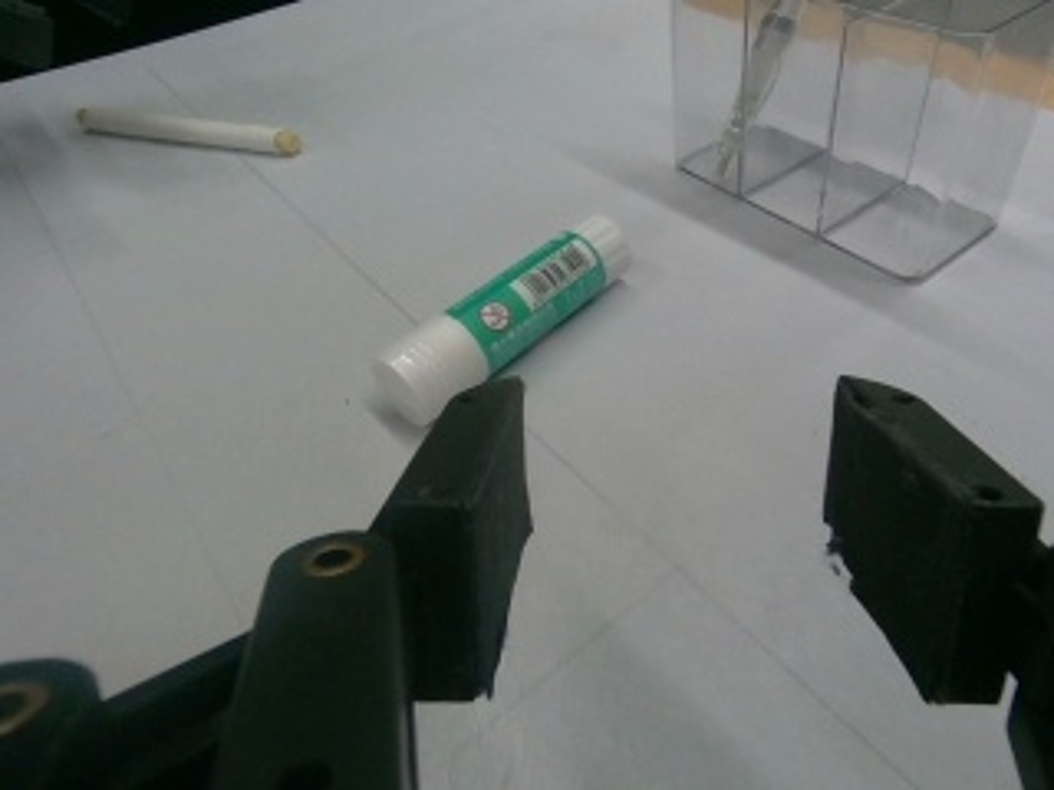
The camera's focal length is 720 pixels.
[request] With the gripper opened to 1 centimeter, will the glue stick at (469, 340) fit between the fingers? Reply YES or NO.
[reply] NO.
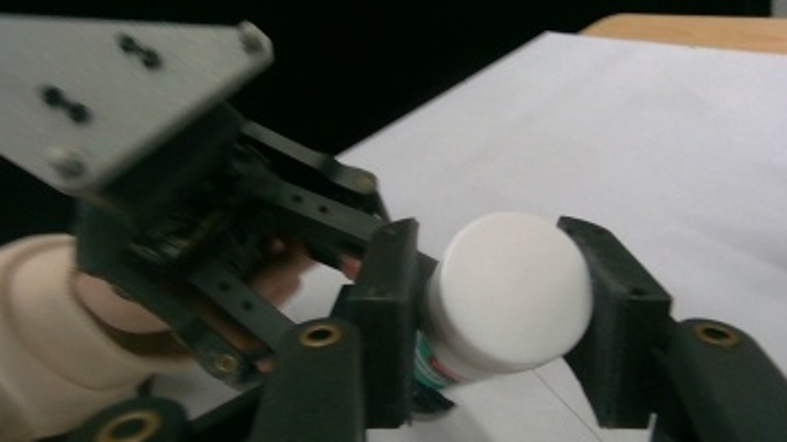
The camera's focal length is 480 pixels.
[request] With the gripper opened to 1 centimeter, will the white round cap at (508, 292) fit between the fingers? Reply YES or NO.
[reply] NO.
